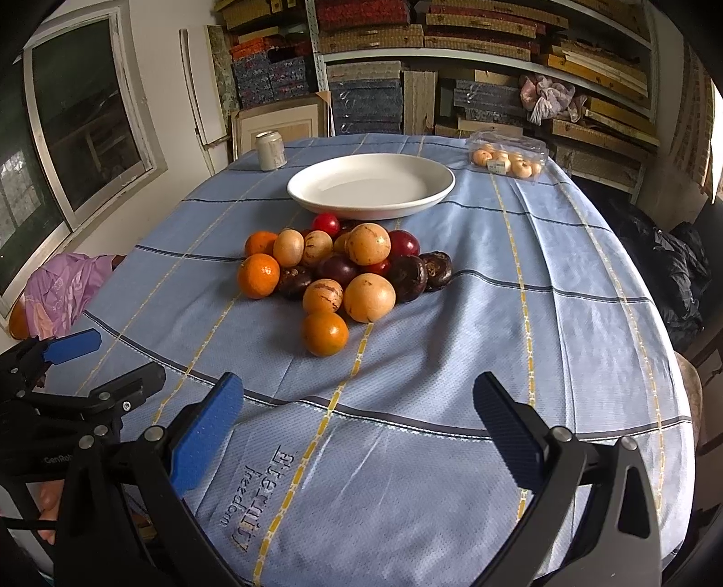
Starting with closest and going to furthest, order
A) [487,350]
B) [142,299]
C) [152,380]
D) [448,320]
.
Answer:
1. [152,380]
2. [487,350]
3. [448,320]
4. [142,299]

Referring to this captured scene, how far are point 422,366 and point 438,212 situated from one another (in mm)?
245

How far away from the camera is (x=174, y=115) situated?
101.7cm

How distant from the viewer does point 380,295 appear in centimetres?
23.8

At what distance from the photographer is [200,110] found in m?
1.161

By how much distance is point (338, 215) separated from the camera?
0.337 metres

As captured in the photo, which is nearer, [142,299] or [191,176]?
[142,299]

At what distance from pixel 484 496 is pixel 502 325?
15.5 centimetres

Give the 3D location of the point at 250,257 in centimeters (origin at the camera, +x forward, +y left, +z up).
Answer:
(27.1, 11.4, 3.8)

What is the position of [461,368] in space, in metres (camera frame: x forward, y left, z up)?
(0.210, -0.080, -0.061)

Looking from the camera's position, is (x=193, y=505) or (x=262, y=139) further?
(x=262, y=139)

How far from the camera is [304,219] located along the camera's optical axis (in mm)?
397

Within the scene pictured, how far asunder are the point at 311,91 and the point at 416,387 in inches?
65.43

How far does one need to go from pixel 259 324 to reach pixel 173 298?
15.2 centimetres

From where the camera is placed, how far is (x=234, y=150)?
1.450 metres

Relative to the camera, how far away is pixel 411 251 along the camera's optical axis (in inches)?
11.22

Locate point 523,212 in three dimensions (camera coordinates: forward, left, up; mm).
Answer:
(370, -252, 127)

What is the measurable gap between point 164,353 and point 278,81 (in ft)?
5.552

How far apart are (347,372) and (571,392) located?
0.651ft

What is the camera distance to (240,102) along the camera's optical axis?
1.378 meters

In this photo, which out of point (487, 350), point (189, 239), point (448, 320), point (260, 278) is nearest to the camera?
point (487, 350)

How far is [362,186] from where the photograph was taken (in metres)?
0.446
